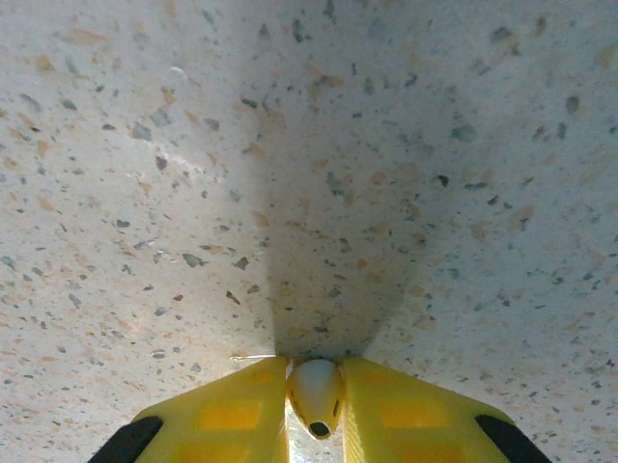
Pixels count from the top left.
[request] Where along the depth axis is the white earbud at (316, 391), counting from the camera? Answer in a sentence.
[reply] That's 8.2 centimeters.
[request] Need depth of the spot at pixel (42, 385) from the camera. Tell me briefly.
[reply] Somewhere near 10.6 centimeters.
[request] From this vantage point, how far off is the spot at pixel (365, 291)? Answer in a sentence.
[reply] It's 7.8 centimeters away.
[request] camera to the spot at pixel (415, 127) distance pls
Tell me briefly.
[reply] Estimated at 5.8 centimeters.
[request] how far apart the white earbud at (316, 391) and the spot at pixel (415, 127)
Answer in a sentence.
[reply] They're about 5.8 centimeters apart.
